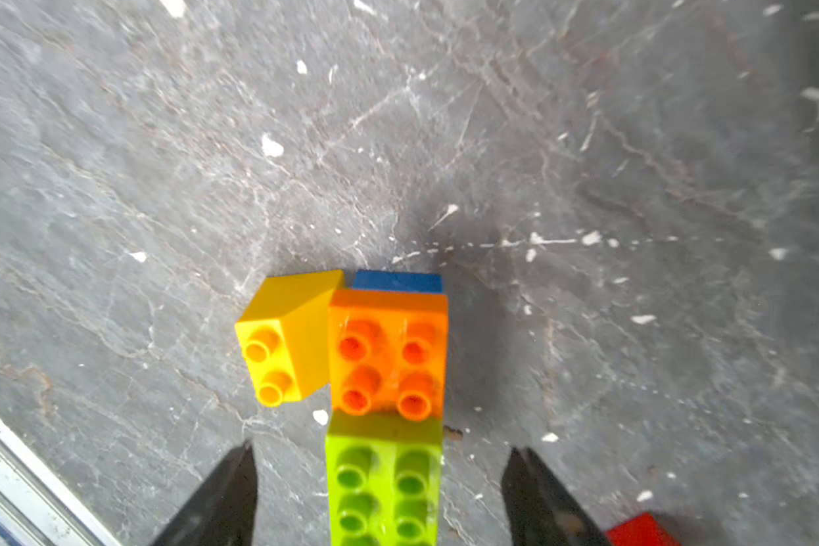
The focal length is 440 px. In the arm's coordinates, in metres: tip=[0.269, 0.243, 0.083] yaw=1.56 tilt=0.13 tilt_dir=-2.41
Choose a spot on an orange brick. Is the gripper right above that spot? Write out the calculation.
Orange brick: pixel (386, 359)
Where the gripper would land: (398, 382)
Gap right in the picture: about -0.003 m
Gap up in the picture: about 0.005 m
Picture right, in the arm's axes = (cos(yaw), sin(yaw)) = (cos(1.56), sin(1.56)) = (0.011, 1.000)
Picture up, in the arm's axes = (-sin(yaw), cos(yaw)) = (-1.000, 0.011)
Move = gap right * picture right + gap up * picture up = -0.003 * (0.011, 1.000) + 0.005 * (-1.000, 0.011) = (-0.005, -0.003) m
New position = tip + move = (0.269, 0.243) + (-0.005, -0.003) = (0.264, 0.240) m
Length of the move = sqrt((-0.005)^2 + (-0.003)^2) = 0.006 m
Lined up (within 0.02 m)? 0.006 < 0.02, so yes
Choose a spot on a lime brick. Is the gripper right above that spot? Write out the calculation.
Lime brick: pixel (383, 512)
Where the gripper would land: (398, 382)
Gap right in the picture: about -0.003 m
Gap up in the picture: about -0.038 m
Picture right, in the arm's axes = (cos(yaw), sin(yaw)) = (cos(1.56), sin(1.56)) = (0.011, 1.000)
Picture up, in the arm's axes = (-sin(yaw), cos(yaw)) = (-1.000, 0.011)
Move = gap right * picture right + gap up * picture up = -0.003 * (0.011, 1.000) + (-0.038) * (-1.000, 0.011) = (0.038, -0.003) m
New position = tip + move = (0.269, 0.243) + (0.038, -0.003) = (0.307, 0.240) m
Length of the move = sqrt(0.038^2 + (-0.003)^2) = 0.038 m
Lined up (within 0.02 m)? 0.038 >= 0.02, so no
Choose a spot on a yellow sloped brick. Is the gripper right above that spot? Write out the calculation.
Yellow sloped brick: pixel (290, 334)
Where the gripper would land: (398, 382)
Gap right in the picture: about -0.037 m
Gap up in the picture: about -0.006 m, after correcting for the viewing angle (in raw pixels, the point is above the landing spot)
Picture right, in the arm's axes = (cos(yaw), sin(yaw)) = (cos(1.56), sin(1.56)) = (0.011, 1.000)
Picture up, in the arm's axes = (-sin(yaw), cos(yaw)) = (-1.000, 0.011)
Move = gap right * picture right + gap up * picture up = -0.037 * (0.011, 1.000) + (-0.006) * (-1.000, 0.011) = (0.006, -0.037) m
New position = tip + move = (0.269, 0.243) + (0.006, -0.037) = (0.275, 0.206) m
Length of the move = sqrt(0.006^2 + (-0.037)^2) = 0.037 m
Lined up (within 0.02 m)? 0.037 >= 0.02, so no
